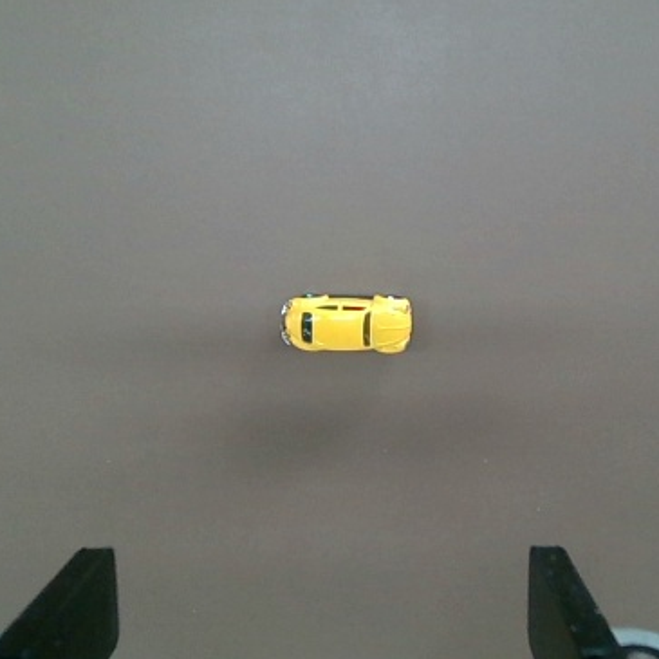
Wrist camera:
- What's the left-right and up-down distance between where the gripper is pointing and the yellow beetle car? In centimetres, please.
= 3 to the left; 0 up
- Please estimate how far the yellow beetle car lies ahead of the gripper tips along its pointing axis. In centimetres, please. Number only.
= 41
